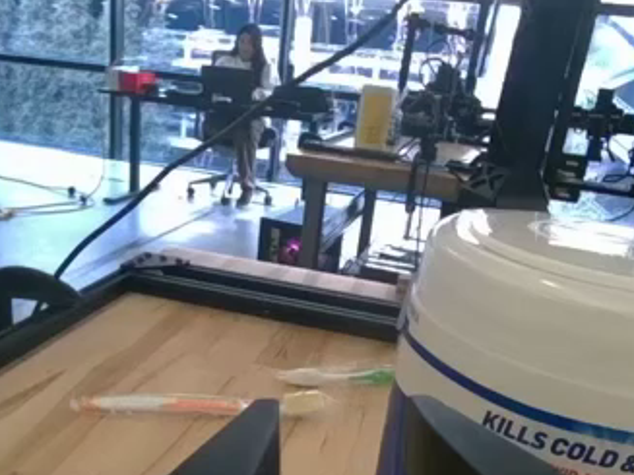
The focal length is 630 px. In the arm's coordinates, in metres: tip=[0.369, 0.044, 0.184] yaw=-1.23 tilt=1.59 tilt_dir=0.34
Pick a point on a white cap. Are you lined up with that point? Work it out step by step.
White cap: pixel (617, 307)
Where the gripper would land if it went straight down: below the image
Gap right in the image: about 0.063 m
Gap up in the image: about 0.038 m
Image right, in the arm's axes = (cos(yaw), sin(yaw)) = (cos(-1.23), sin(-1.23)) = (0.334, -0.942)
Image up, in the arm's axes = (-sin(yaw), cos(yaw)) = (0.942, 0.334)
Move = gap right * image right + gap up * image up = 0.063 * (0.334, -0.942) + 0.038 * (0.942, 0.334) = (0.057, -0.047) m
Goal = tip + move = (0.369, 0.044) + (0.057, -0.047) = (0.426, -0.003) m
Distance to move = sqrt(0.057^2 + (-0.047)^2) = 0.074 m
Lined up (within 0.02 m)? 0.074 >= 0.02, so no
